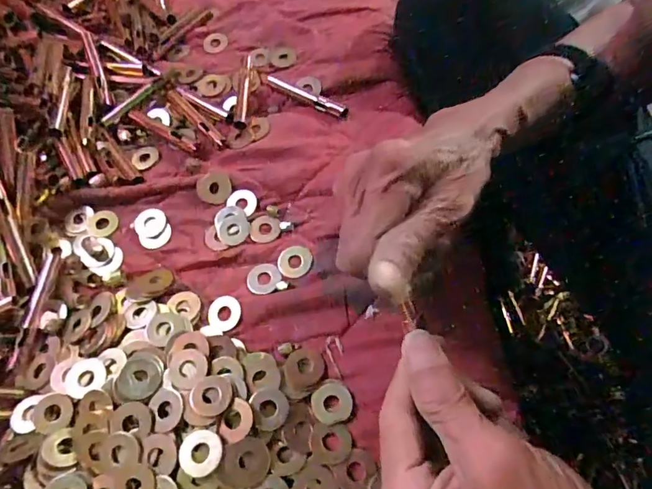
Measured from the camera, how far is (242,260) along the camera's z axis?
1.117 ft

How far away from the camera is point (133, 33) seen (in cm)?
46.0

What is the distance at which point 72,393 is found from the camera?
28.9 centimetres

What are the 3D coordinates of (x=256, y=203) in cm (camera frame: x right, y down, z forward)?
(-5.5, -3.3, 36.0)

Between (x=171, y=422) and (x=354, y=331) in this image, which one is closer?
(x=171, y=422)

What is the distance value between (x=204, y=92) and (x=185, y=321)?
225mm

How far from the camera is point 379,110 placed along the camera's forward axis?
1.302ft

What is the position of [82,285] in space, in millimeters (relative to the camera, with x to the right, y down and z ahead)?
(-181, 30, 338)

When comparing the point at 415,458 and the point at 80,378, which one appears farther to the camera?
the point at 80,378

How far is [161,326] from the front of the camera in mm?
309

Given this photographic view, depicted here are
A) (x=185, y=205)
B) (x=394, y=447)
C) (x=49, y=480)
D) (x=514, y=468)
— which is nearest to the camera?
(x=514, y=468)

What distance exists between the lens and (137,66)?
1.415ft

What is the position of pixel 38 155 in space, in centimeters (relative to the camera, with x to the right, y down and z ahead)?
(-24.1, -7.5, 38.2)

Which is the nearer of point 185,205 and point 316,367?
point 316,367

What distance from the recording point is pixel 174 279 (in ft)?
1.10

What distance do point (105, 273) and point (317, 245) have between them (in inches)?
6.31

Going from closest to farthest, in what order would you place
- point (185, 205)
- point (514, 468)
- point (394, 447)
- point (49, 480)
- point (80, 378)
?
1. point (514, 468)
2. point (394, 447)
3. point (49, 480)
4. point (80, 378)
5. point (185, 205)

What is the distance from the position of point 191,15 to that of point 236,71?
0.10 metres

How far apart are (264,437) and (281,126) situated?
0.25 meters

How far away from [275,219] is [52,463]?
0.21m

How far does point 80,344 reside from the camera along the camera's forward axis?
0.31 metres

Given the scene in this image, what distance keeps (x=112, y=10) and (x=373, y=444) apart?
492mm

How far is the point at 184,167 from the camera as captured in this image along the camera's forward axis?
1.248 ft
